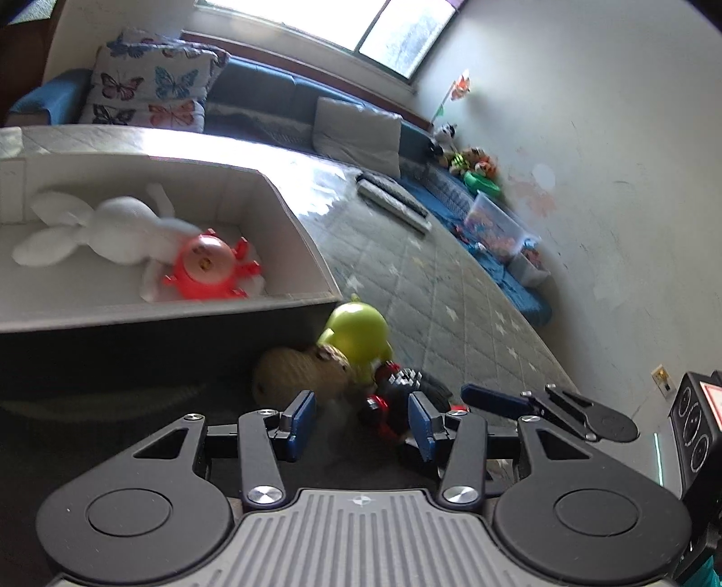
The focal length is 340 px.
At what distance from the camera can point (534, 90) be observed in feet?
5.658

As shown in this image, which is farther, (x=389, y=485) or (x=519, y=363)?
(x=519, y=363)

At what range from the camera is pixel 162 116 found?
1048 mm

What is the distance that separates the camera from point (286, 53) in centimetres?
181.8

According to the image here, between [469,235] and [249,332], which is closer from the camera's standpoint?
[249,332]

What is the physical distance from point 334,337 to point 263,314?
80 mm

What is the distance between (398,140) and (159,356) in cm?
213.8

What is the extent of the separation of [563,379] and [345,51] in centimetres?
278.1

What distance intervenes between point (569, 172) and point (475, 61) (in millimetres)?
1289

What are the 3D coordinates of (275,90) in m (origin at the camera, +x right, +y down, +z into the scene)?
(-0.484, -1.253, 1.492)

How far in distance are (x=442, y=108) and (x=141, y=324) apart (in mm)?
2900

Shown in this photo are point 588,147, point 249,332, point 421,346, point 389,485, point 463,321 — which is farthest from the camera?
point 588,147

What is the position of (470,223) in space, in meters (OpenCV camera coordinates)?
(0.642, -0.567, 1.886)

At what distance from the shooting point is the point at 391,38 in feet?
7.107

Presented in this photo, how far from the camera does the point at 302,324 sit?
203 millimetres

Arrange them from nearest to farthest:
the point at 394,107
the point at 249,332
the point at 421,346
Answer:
the point at 249,332
the point at 421,346
the point at 394,107

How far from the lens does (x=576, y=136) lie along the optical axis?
1.580 metres

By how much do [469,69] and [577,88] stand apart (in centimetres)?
96.1

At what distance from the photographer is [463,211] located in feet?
6.635

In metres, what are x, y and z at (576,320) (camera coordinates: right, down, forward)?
(1.275, 0.014, 1.723)

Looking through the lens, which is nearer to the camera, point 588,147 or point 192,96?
point 192,96

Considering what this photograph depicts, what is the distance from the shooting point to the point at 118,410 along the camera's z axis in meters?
0.154

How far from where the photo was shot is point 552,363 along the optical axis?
19.60 inches
